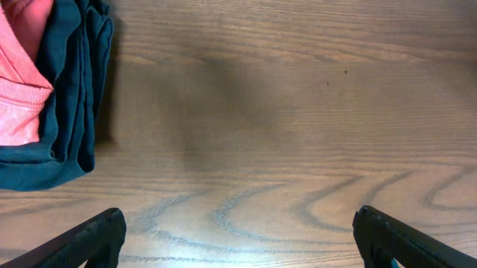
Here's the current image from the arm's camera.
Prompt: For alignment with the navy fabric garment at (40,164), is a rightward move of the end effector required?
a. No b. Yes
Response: a.

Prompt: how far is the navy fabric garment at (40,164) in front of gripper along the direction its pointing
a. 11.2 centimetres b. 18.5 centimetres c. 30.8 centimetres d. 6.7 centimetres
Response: a.

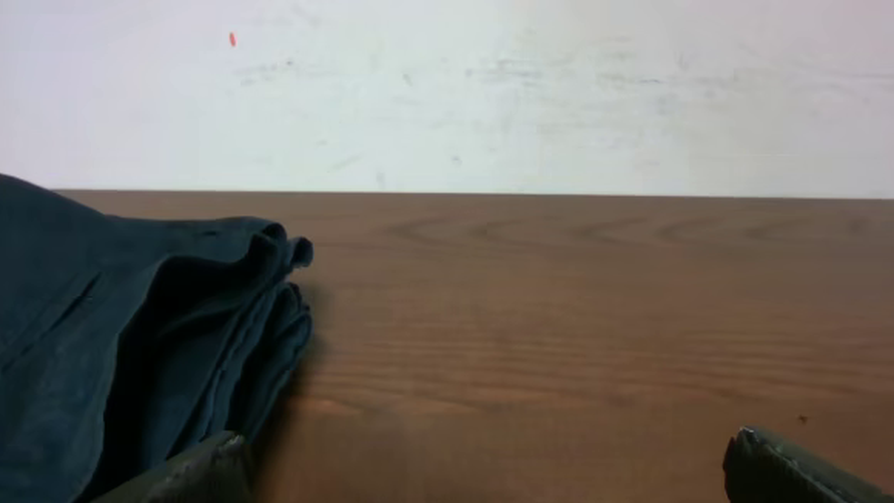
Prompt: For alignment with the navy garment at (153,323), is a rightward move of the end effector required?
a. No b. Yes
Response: a.

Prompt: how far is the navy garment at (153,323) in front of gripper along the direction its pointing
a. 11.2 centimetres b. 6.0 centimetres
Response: a.

